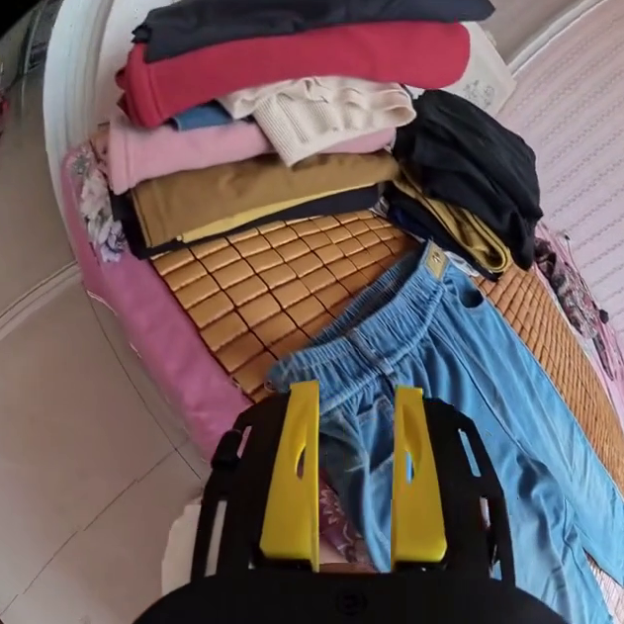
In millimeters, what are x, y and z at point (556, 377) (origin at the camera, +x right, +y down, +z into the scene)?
(541, 116, 452)

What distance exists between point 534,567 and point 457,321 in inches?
14.74

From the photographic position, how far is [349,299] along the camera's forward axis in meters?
0.337

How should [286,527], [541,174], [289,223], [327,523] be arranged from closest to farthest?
[286,527] < [327,523] < [289,223] < [541,174]

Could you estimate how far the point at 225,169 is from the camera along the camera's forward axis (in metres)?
0.276

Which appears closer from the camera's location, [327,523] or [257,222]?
[327,523]

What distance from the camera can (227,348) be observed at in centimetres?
25.4

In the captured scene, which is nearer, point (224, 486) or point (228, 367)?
point (224, 486)

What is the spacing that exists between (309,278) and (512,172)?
0.364 meters

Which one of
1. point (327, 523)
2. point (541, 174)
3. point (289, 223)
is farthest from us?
point (541, 174)

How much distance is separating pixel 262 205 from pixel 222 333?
14.4cm

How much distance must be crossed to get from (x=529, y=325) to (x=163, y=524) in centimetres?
100.1

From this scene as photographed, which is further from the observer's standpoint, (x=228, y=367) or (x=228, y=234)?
(x=228, y=234)

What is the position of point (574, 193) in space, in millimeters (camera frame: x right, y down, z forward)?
(1606, -917, 1240)

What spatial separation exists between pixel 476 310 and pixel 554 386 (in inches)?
11.78

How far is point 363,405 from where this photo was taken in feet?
0.778

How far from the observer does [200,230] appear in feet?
0.911

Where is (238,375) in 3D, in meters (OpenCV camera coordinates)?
(-0.066, 0.054, 0.243)

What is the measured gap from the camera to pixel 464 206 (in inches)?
14.04

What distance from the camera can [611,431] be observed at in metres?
0.477

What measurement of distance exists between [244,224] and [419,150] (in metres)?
0.249

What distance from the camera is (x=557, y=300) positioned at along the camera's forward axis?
2.387 feet

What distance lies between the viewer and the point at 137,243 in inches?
10.09
